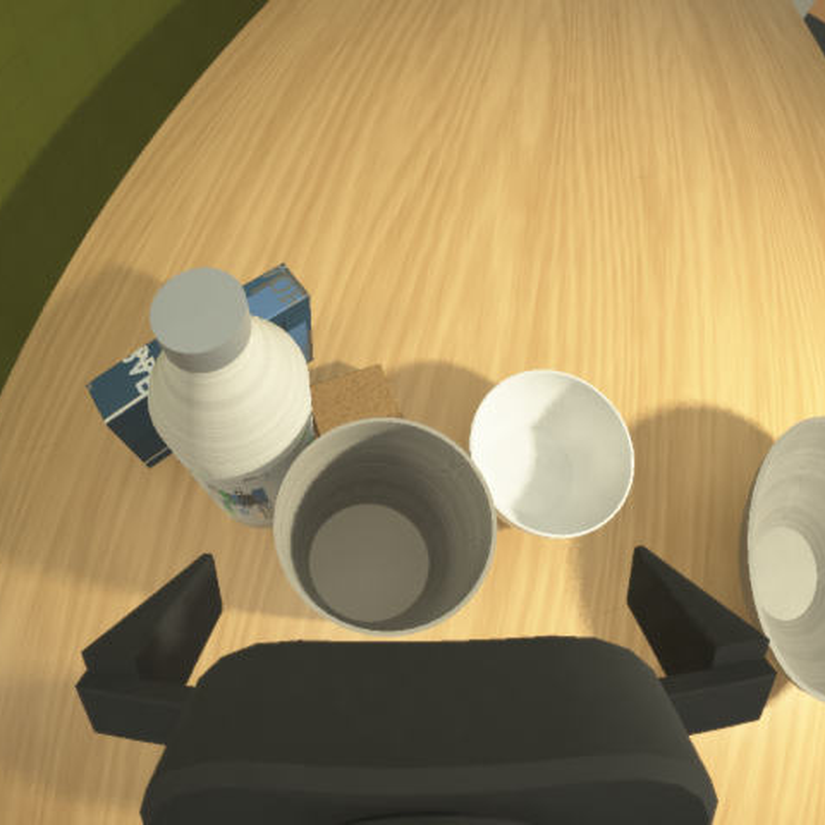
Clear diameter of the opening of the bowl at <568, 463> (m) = 0.094
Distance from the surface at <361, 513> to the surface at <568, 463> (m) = 0.130
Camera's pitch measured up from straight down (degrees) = 23
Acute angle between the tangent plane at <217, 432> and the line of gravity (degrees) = 28
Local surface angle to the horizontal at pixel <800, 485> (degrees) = 45
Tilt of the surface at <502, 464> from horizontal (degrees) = 0
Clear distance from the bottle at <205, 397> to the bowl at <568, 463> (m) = 0.080
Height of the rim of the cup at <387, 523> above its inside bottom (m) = 0.117
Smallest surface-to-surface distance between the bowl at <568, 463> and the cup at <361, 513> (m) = 0.026
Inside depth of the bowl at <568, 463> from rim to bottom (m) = 0.040
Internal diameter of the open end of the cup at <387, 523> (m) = 0.078
